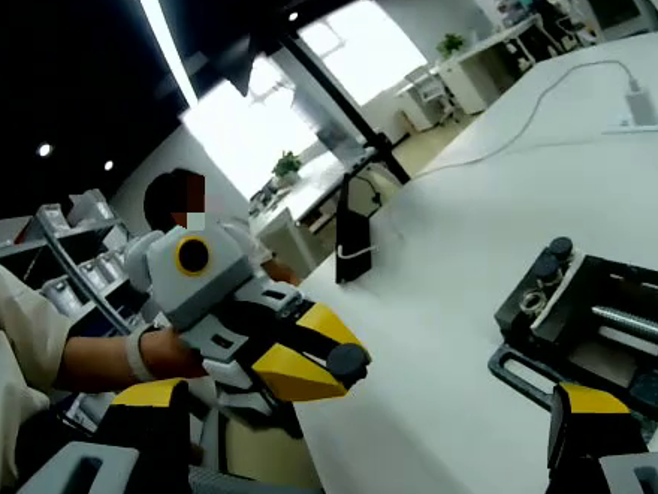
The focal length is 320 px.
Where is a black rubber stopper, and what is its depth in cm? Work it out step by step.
Location: (349, 360)
Endpoints: (334, 377), (362, 349)
Apparent size = sqrt((362 - 334)^2 + (377 - 349)^2) = 40 px
Actual size ≈ 1.7 cm
Distance = focal length * actual size / apparent size = 320 * 1.7 / 40 = 13.6 cm
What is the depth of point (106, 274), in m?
1.993
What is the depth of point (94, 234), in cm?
191.4
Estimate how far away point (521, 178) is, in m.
0.430
